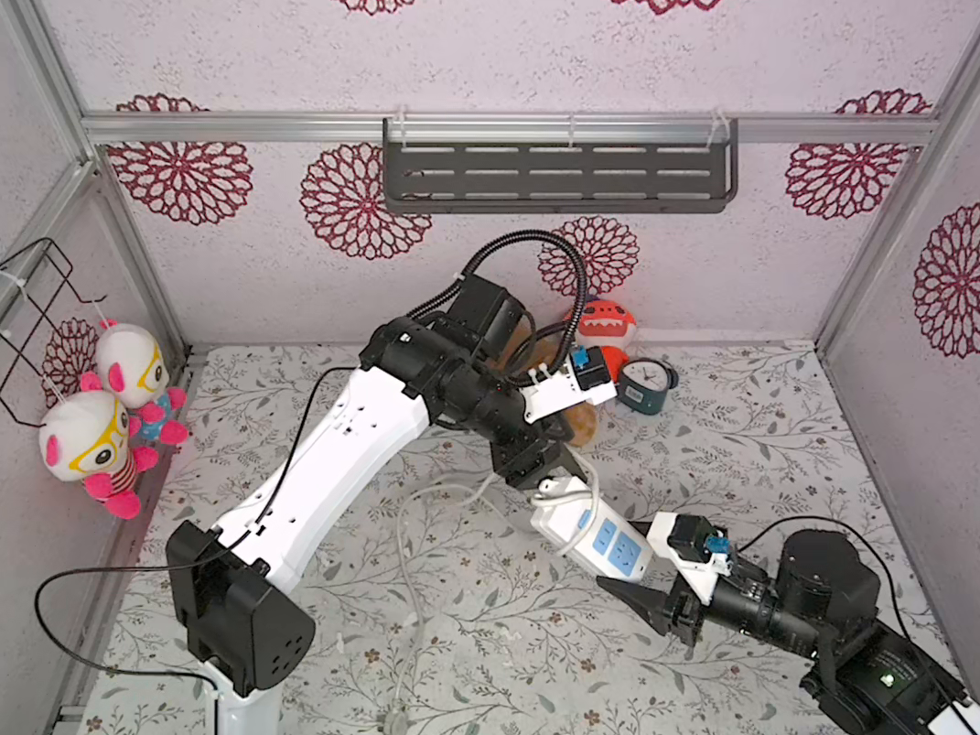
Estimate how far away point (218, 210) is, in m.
1.06
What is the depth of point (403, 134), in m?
0.94
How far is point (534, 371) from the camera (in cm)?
64.7
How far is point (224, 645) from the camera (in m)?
0.51
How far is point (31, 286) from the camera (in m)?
0.82
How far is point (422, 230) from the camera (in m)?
1.10
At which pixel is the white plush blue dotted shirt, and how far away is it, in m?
(133, 365), 0.949 m
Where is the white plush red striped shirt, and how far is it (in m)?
(84, 437), 0.862 m
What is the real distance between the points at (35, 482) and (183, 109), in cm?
53.3
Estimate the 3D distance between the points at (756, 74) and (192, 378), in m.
1.02
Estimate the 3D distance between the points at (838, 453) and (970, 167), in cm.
44.1
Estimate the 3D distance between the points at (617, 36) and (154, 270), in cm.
80.7
